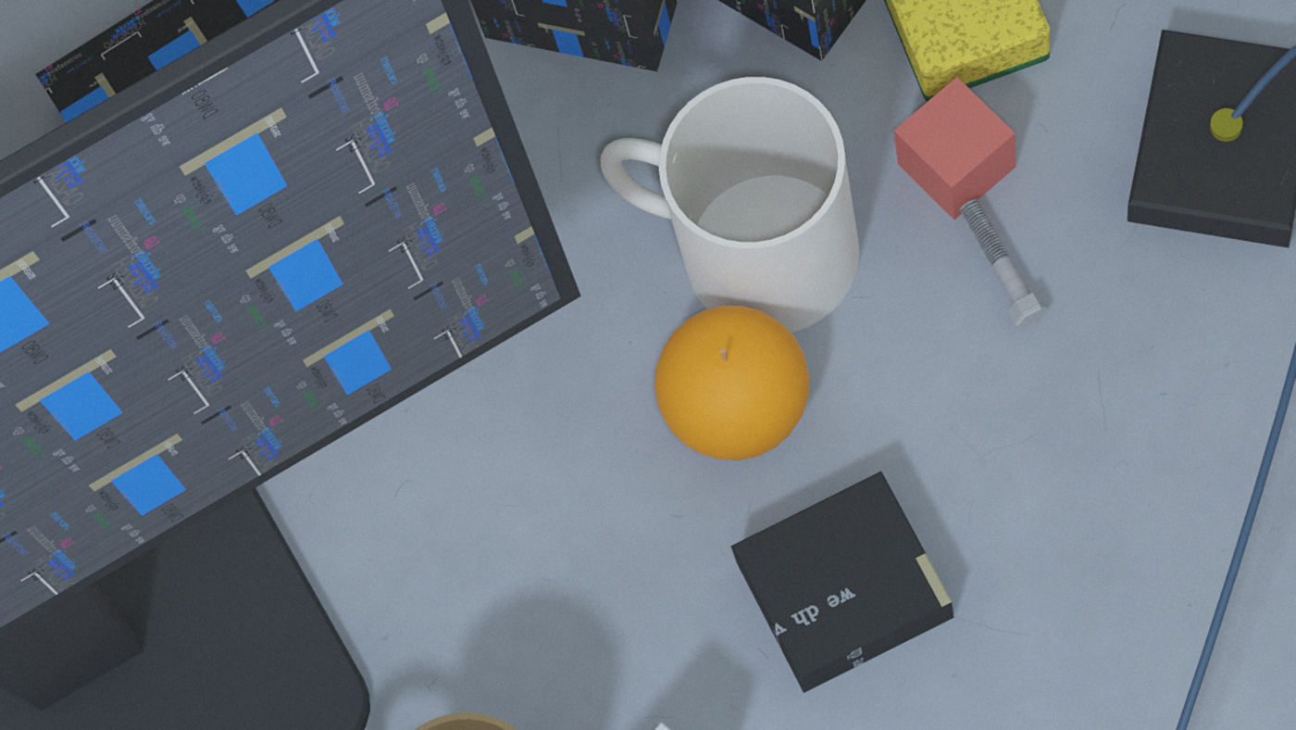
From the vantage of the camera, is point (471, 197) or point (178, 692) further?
point (178, 692)

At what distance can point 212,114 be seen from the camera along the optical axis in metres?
1.134

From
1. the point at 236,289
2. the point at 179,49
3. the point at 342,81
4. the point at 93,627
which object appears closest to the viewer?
the point at 342,81

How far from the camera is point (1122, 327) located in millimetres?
1547

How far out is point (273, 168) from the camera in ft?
3.902

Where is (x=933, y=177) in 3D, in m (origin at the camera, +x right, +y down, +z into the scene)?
(0.135, -0.089, 1.552)

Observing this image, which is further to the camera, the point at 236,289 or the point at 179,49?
the point at 179,49

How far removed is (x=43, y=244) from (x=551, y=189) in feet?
1.604

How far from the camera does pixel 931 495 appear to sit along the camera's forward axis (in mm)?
1531

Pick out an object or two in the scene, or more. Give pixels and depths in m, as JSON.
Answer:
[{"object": "mug", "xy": [753, 192], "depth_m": 1.589}, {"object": "box", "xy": [842, 582], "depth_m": 1.491}]

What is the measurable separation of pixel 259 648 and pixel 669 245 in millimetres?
276

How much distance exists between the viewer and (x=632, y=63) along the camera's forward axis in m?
1.618

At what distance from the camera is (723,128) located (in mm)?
1528

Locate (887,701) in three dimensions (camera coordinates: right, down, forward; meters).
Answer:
(0.109, 0.154, 1.500)

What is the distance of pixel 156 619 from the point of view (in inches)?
60.80

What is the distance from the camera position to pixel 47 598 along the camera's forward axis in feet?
4.610

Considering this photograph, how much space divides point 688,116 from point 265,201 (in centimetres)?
33.1

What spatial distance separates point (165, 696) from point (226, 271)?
355 mm
